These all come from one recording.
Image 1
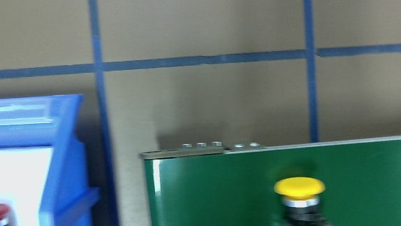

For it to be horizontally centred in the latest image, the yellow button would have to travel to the left.
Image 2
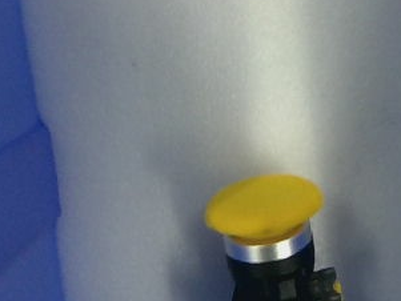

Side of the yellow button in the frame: right.
